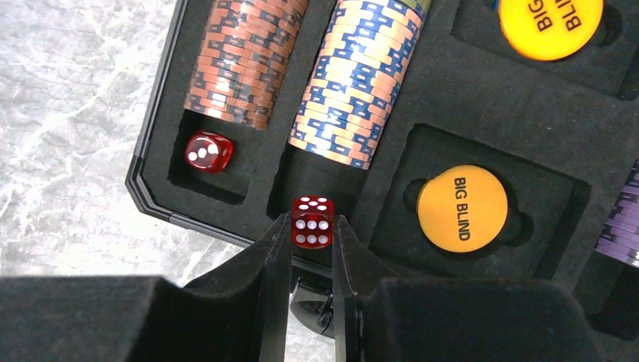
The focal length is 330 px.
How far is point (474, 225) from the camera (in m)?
0.174
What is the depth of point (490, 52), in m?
0.147
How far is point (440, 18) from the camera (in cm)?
14.5
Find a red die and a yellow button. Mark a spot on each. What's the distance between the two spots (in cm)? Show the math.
Red die: pixel (209, 147), depth ≈ 16.0 cm
Yellow button: pixel (548, 26), depth ≈ 15.7 cm
Gap in the image plane ≈ 17.5 cm
Depth gap = 16.0 − 15.7 = 0.3 cm
Straight-line distance = √(gap in the image plane² + depth gap²) = √(17.5² + 0.3²) = 17.5 cm
